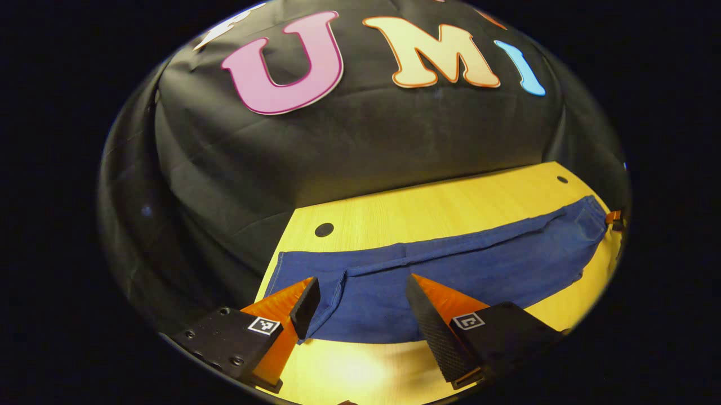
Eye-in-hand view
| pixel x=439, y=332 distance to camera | 0.065 meters. |
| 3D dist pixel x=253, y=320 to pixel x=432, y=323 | 0.097 meters. |
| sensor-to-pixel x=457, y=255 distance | 0.250 meters. |
